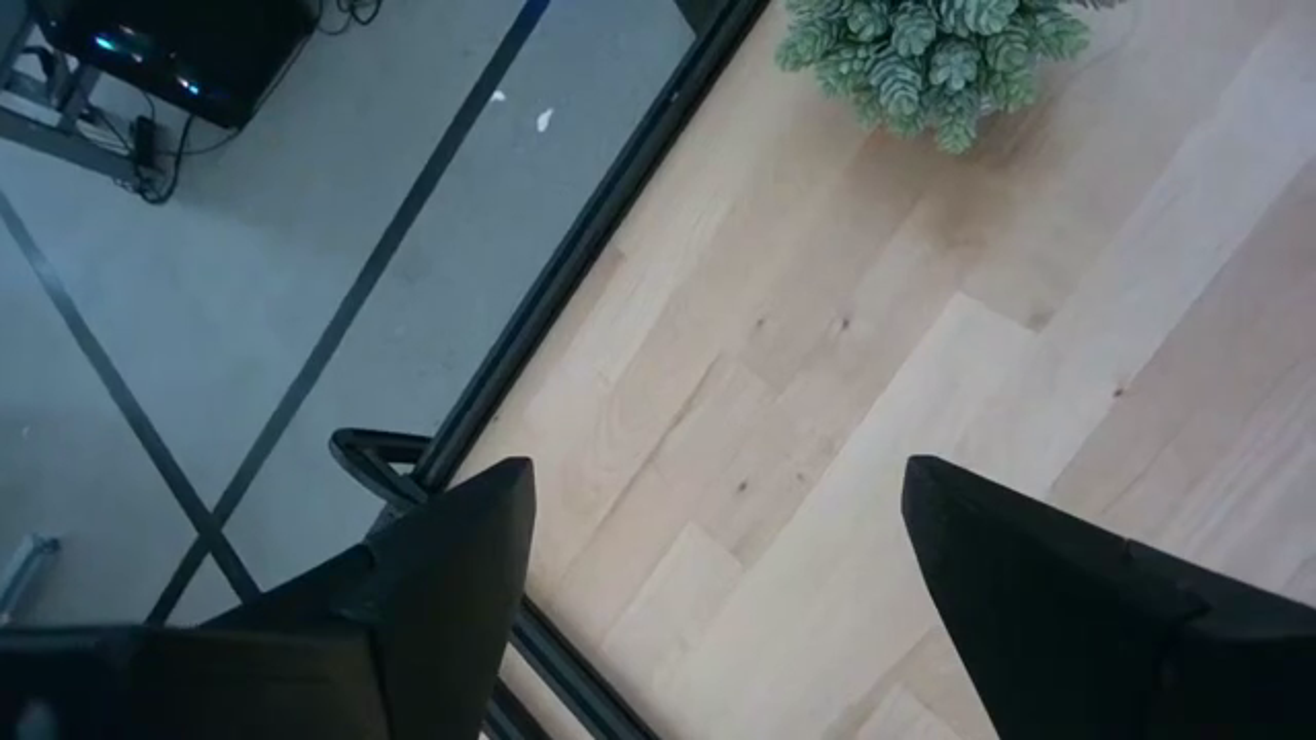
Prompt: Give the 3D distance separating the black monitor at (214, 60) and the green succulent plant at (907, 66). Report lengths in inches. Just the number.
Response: 93.8

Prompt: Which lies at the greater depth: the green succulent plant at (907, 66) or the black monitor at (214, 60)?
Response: black monitor

